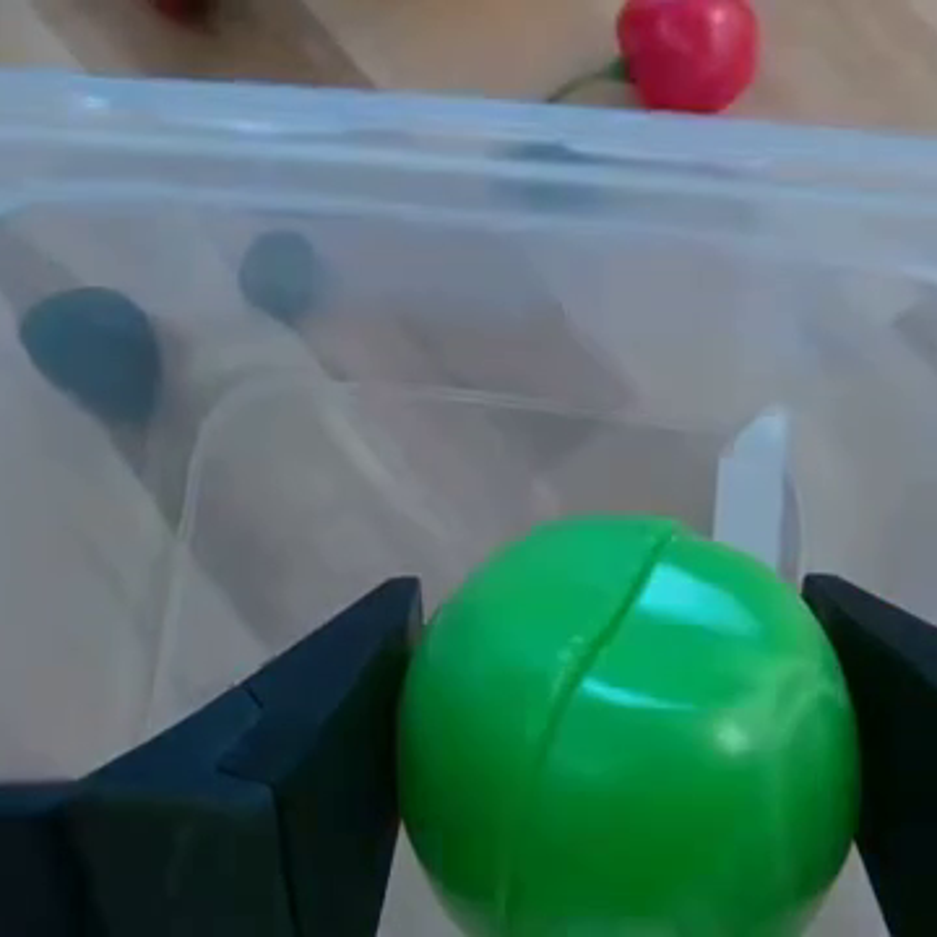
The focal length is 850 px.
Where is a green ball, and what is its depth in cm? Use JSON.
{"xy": [623, 730], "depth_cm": 7.3}
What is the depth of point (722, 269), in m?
0.158
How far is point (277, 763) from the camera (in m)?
0.063
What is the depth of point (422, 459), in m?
0.160
